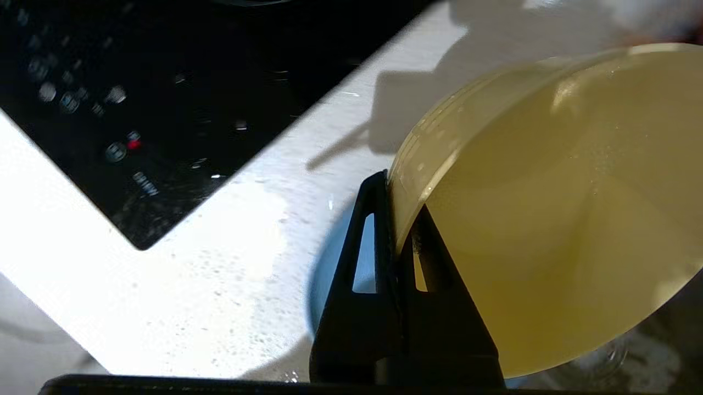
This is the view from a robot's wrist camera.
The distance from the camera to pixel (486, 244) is 0.168 metres.
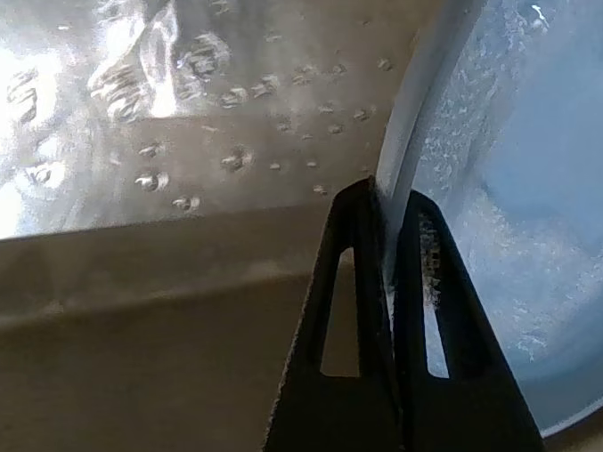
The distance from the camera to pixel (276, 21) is 0.354 metres.
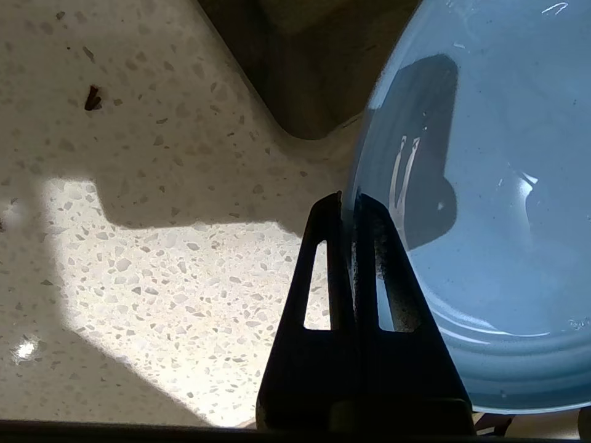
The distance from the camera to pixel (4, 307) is 0.153 metres.
